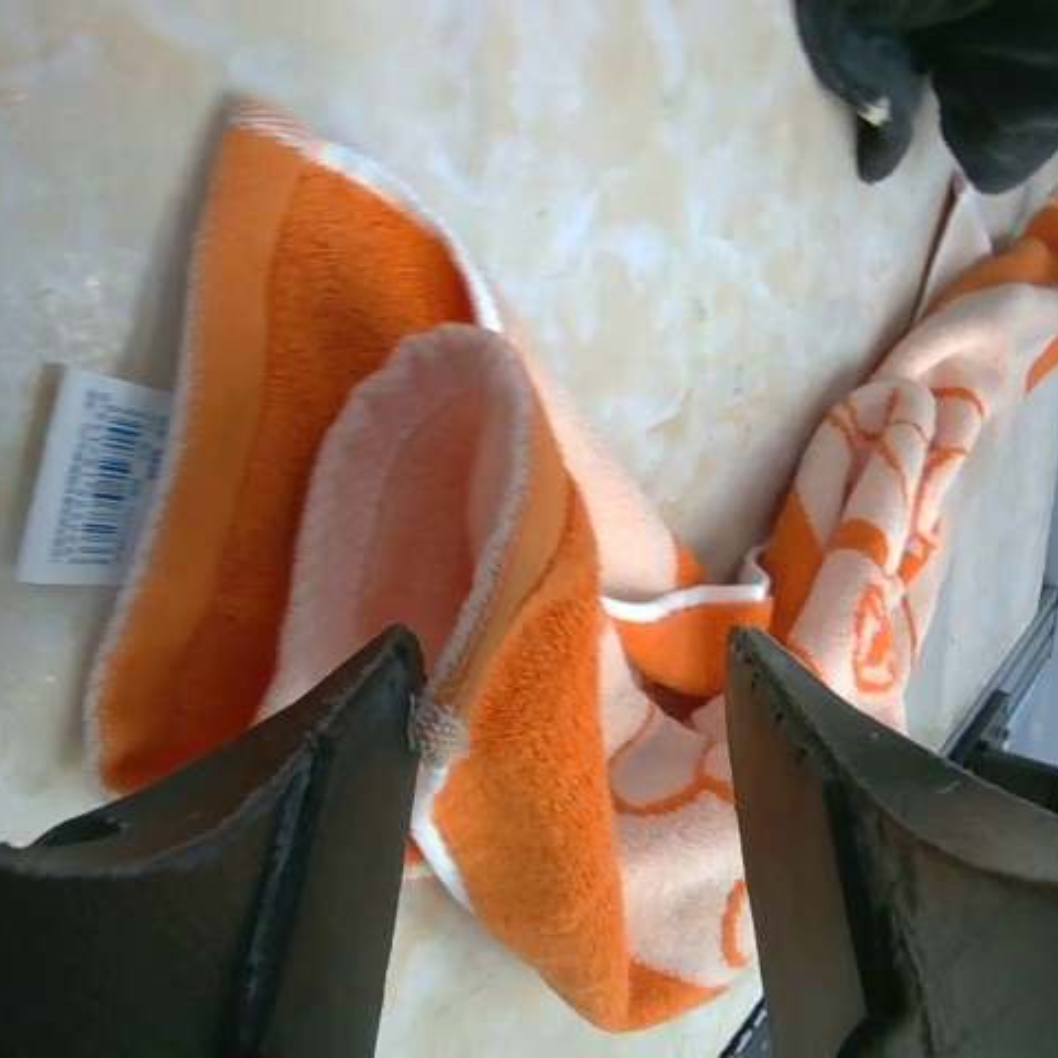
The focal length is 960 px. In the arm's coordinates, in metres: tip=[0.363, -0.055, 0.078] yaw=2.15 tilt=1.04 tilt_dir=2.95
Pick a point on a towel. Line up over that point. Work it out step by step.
Towel: pixel (397, 486)
Where the gripper would land: (517, 636)
Error right in the image ≈ 0.002 m
Error up in the image ≈ 0.021 m
Image right, in the arm's axes = (cos(yaw), sin(yaw)) = (cos(2.15), sin(2.15)) = (-0.547, 0.837)
Image up, in the arm's axes = (-sin(yaw), cos(yaw)) = (-0.837, -0.547)
Move = error right × image right + error up × image up = 0.002 × (-0.547, 0.837) + 0.021 × (-0.837, -0.547) = (-0.019, -0.010) m
Target = tip + move = (0.363, -0.055) + (-0.019, -0.010) = (0.344, -0.065) m
Distance to move = √((-0.019)² + (-0.010)²) = 0.021 m
Lined up to begin with (within 0.02 m)? 0.021 ≥ 0.02, so no
